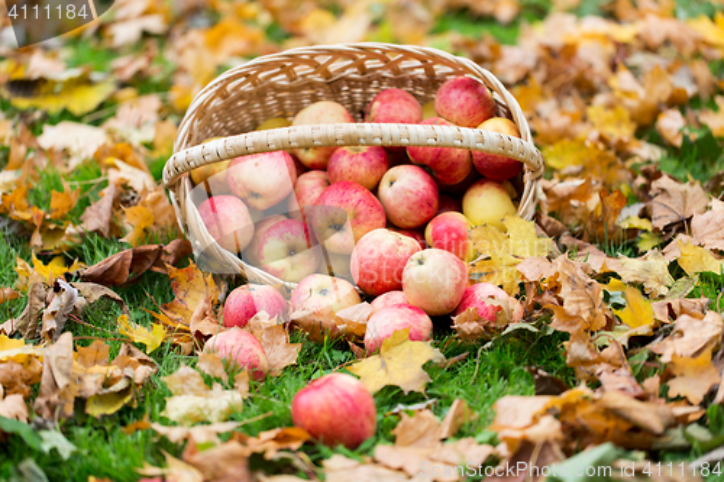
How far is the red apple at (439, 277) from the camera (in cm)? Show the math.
Edge pixels: (434, 248), (434, 315)
Physical size ~ 6.3 cm
Size in the image = 315 - 248 = 67 px
Focal length ~ 1990 px
Depth = focal length * physical size / size in the image = 1990 * 6.3 / 67 = 187.1 cm
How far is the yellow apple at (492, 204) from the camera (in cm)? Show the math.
Edge pixels: (462, 207), (516, 207)
Physical size ~ 5.3 cm
Size in the image = 516 - 462 = 54 px
Depth = focal length * physical size / size in the image = 1990 * 5.3 / 54 = 195.3 cm
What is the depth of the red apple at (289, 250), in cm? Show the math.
Edge pixels: (257, 251), (321, 251)
Physical size ~ 6.1 cm
Size in the image = 321 - 257 = 64 px
Depth = focal length * physical size / size in the image = 1990 * 6.1 / 64 = 189.7 cm
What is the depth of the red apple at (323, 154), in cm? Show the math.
Edge pixels: (340, 104), (302, 164)
Physical size ~ 7.2 cm
Size in the image = sqrt((340 - 302)**2 + (164 - 104)**2) = 71 px
Depth = focal length * physical size / size in the image = 1990 * 7.2 / 71 = 201.8 cm
